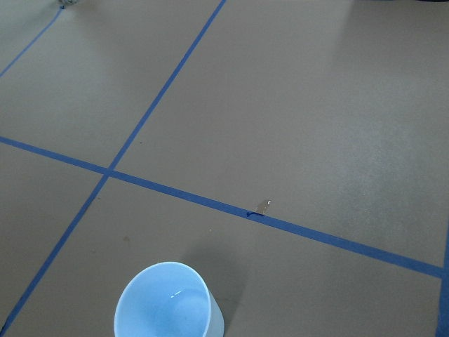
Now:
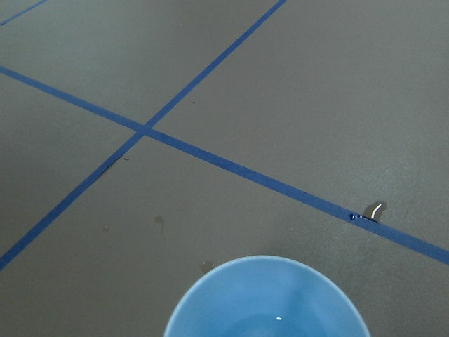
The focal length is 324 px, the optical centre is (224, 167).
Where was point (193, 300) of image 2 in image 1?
[128, 295]
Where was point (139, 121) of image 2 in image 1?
[104, 166]
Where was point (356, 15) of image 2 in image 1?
[262, 34]
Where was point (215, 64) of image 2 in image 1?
[154, 103]
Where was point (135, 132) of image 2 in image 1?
[102, 175]
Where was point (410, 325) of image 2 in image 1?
[279, 281]
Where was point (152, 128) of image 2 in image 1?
[114, 169]
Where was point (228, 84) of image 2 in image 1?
[165, 121]
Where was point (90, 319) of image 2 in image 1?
[92, 312]
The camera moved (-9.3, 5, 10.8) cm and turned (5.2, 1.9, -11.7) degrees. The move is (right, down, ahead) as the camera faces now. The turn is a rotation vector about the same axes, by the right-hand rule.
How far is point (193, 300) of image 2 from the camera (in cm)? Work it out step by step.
Same point in image 1: (128, 295)
Lens distortion: small
Corrected for the turn = (128, 295) rotated by (-5.2, -1.9, 11.7) degrees = (84, 307)
Shift in x = 84 - 193 = -109 px
Pixels from centre = 84 - 224 = -140 px
Depth = (focal length * move right - pixels from centre * move ahead) / shift = (324 * (-9.3) - (-140) * 10.8) / (-109) = (-3013.2 - (-1512)) / (-109) = -1501.2 / (-109) = 13.8 cm
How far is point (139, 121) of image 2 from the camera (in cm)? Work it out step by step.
Same point in image 1: (104, 166)
Lens distortion: small
Corrected for the turn = (104, 166) rotated by (-5.2, -1.9, 11.7) degrees = (91, 170)
Shift in y = 170 - 121 = 49 px
Pixels from centre = 170 - 167 = 3 px
Depth = (focal length * move down - pixels from centre * move ahead) / shift = (324 * 5 - 3 * 10.8) / 49 = (1620 - 32.4) / 49 = 1587.6 / 49 = 32.4 cm
